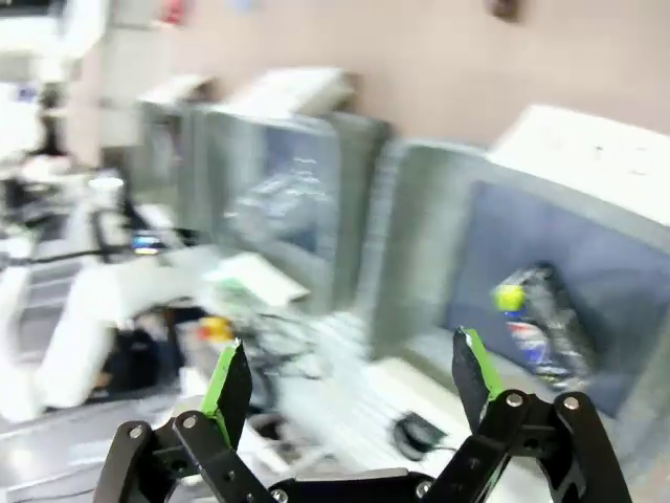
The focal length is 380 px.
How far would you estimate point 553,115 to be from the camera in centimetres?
24.9

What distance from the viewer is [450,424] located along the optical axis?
0.970ft

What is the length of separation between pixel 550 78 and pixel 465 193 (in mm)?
137

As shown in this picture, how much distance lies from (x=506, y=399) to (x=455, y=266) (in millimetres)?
287

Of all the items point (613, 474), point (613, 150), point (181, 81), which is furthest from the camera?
point (181, 81)

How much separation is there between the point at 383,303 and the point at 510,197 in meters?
0.16

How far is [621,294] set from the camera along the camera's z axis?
0.858 ft

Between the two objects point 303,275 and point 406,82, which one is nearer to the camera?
point 406,82

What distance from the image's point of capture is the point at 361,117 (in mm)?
393

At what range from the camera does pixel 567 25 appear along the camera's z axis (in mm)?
243

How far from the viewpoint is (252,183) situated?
561 millimetres

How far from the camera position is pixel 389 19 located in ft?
1.18

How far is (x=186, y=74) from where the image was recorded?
0.66 metres

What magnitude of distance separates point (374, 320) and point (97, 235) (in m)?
1.57

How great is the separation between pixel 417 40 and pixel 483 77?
0.281 feet

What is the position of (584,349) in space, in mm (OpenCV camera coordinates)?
(210, 78, 274)

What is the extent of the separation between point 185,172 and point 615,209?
0.57 meters

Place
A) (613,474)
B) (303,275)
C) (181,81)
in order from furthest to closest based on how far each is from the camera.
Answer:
(181,81) → (303,275) → (613,474)

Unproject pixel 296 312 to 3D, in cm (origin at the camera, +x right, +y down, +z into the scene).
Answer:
(-5.0, 6.3, 43.7)

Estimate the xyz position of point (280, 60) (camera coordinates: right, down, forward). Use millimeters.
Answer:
(-85, -281, 484)

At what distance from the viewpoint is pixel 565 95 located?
0.868 feet

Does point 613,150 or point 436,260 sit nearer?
point 613,150

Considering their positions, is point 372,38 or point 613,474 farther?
point 372,38
